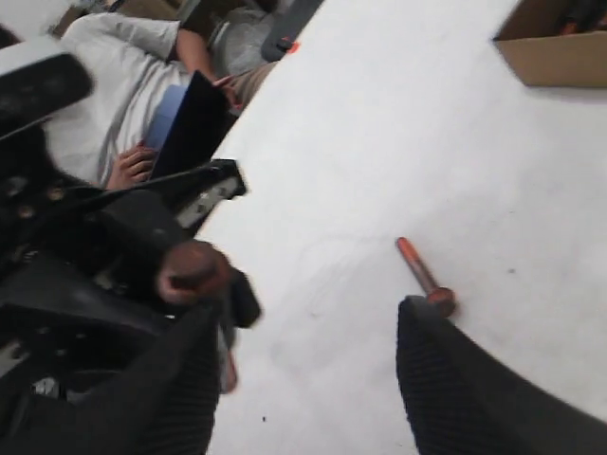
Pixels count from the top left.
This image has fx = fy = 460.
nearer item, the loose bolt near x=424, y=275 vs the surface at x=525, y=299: surface at x=525, y=299
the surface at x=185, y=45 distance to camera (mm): 1120
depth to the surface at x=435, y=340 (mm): 92
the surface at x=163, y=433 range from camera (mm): 68
